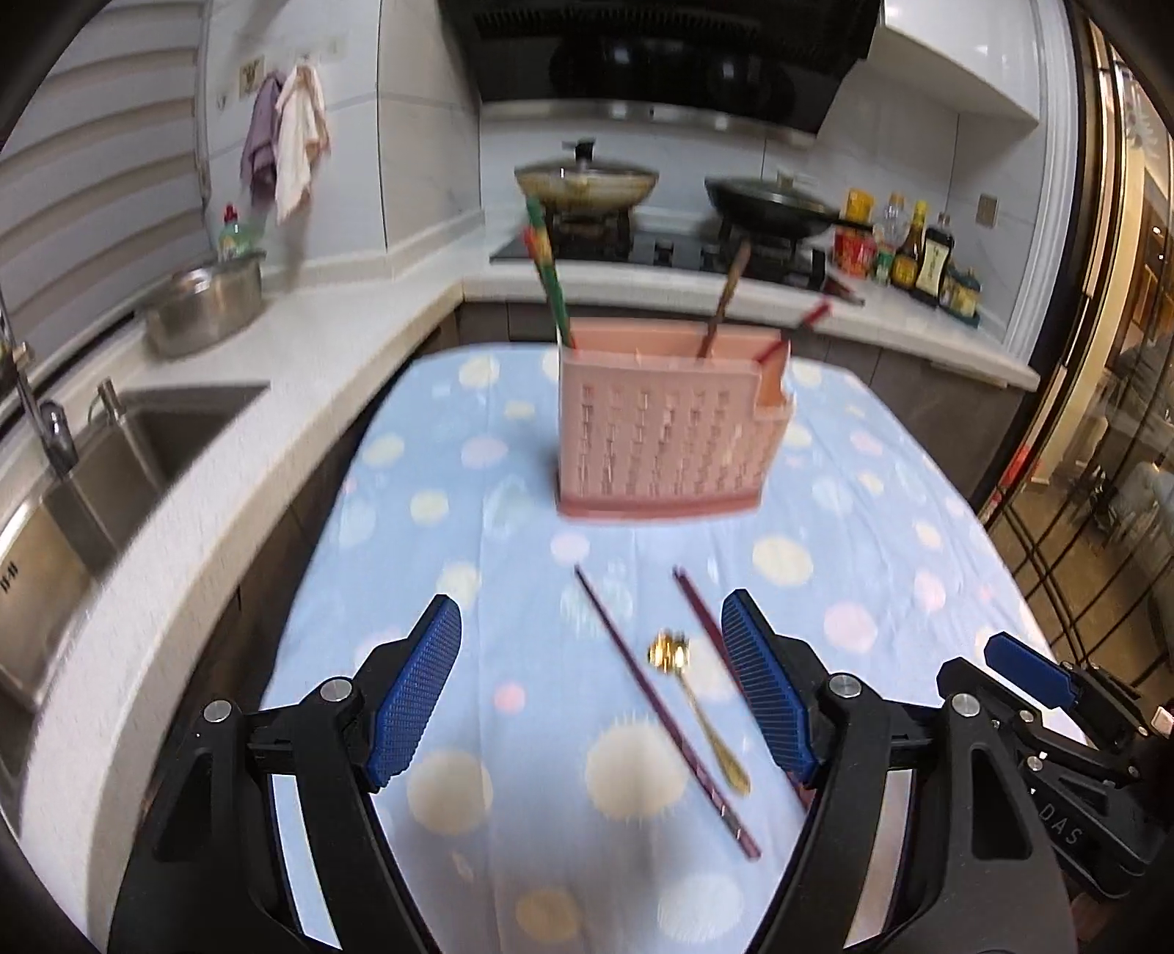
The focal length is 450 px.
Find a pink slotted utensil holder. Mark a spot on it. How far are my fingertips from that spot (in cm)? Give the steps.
Where the fingertips would meet: at (587, 594), depth ≈ 13.1 cm
Pink slotted utensil holder: at (661, 434), depth ≈ 31.8 cm
Ahead = object depth - fingertip depth = 31.8 - 13.1 = 18.7 cm
Right of the fingertips ≈ 5.2 cm
Down from the fingertips ≈ -6.5 cm
Total distance = √(ahead² + right² + down²) = √(18.7² + 5.2² + (-6.5)²) = 20.5 cm
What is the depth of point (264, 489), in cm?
30.0
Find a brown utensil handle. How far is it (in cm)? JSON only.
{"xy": [725, 300], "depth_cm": 31.9}
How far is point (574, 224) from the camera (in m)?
0.89
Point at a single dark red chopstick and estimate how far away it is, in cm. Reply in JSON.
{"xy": [668, 719], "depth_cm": 24.4}
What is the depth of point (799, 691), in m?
0.07
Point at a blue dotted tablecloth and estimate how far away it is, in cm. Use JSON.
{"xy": [455, 529], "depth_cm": 35.1}
